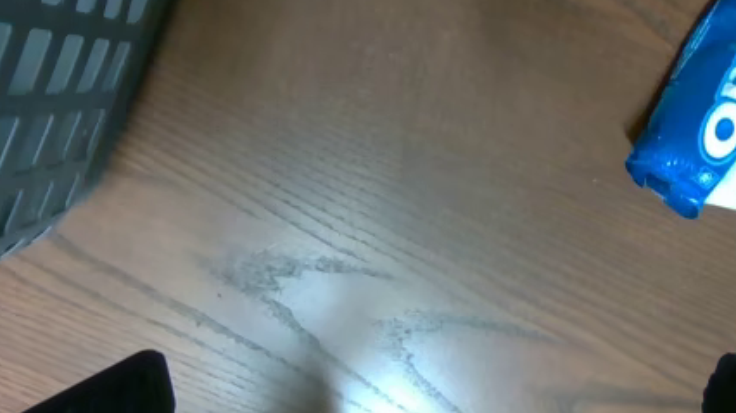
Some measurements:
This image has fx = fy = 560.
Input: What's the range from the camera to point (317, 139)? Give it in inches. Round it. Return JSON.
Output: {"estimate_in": 13}
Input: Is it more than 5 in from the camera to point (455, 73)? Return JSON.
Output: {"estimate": true}
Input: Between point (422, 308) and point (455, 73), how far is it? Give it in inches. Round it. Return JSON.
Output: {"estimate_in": 6}
